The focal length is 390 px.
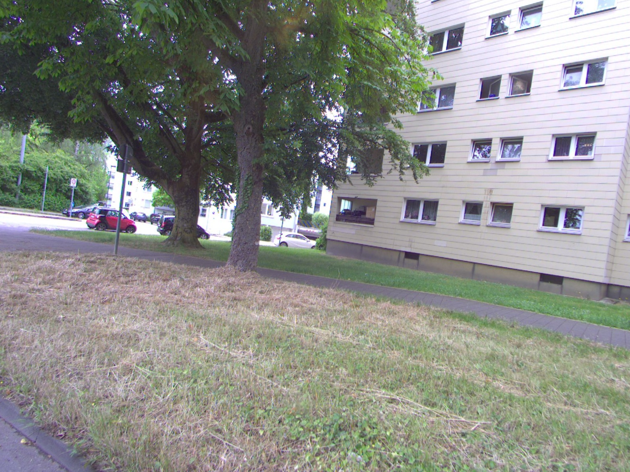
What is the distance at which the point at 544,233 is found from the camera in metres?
14.6

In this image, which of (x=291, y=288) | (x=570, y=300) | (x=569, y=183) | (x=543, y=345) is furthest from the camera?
(x=569, y=183)

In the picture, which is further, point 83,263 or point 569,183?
point 569,183

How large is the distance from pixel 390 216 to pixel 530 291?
309 inches

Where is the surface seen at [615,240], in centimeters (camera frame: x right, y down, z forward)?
(1109, 17, 1386)

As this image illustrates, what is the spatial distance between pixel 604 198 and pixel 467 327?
11.0 meters

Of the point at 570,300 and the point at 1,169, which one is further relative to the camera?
the point at 1,169

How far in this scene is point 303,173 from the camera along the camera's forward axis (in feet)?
62.1

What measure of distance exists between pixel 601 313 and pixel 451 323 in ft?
22.1

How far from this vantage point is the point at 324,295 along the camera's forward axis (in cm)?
706

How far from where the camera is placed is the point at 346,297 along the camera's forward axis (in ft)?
24.0

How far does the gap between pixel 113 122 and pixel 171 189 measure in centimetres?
299

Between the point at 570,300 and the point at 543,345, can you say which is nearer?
the point at 543,345

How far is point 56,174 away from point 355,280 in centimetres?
3948

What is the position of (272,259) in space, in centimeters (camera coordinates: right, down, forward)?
(-175, 93, 1605)

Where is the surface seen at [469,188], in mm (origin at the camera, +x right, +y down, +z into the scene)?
(6822, -2033, 16869)

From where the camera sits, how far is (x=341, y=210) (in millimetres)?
22629

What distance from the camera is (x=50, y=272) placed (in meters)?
6.58

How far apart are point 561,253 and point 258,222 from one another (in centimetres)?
1209

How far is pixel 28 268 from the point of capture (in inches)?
276

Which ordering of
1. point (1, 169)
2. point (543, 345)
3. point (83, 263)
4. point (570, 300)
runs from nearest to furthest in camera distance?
point (543, 345), point (83, 263), point (570, 300), point (1, 169)

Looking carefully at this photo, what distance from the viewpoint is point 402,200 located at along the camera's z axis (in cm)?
1929

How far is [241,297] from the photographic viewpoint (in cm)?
617
